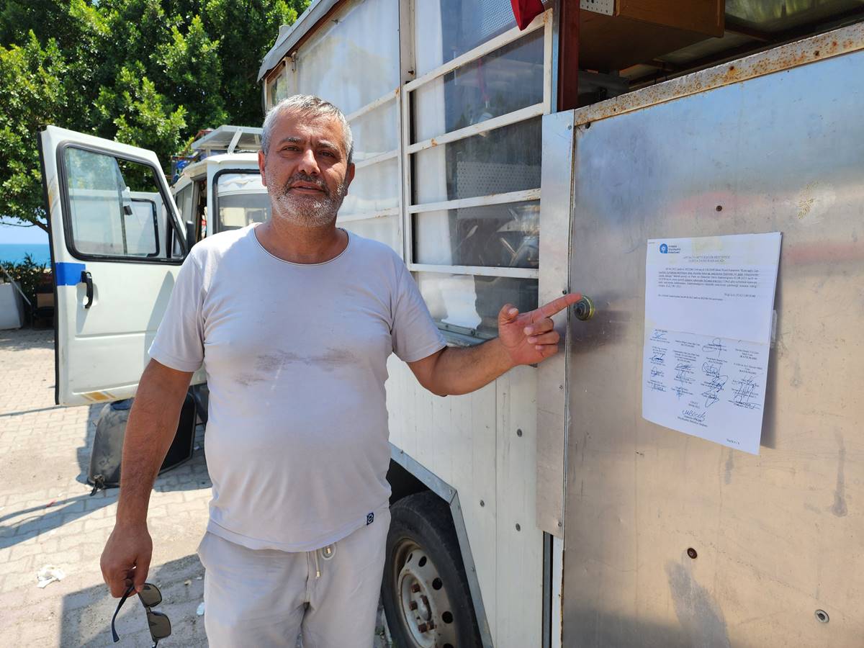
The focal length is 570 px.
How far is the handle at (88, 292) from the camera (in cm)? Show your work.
Edges: (85, 270), (89, 308)
Real span: about 18.9 cm
Span in the image = sqrt((89 - 85)^2 + (308 - 270)^2) = 38 px
Distance from the camera = focal length * real span / span in the image = 570 * 18.9 / 38 = 283.5 cm
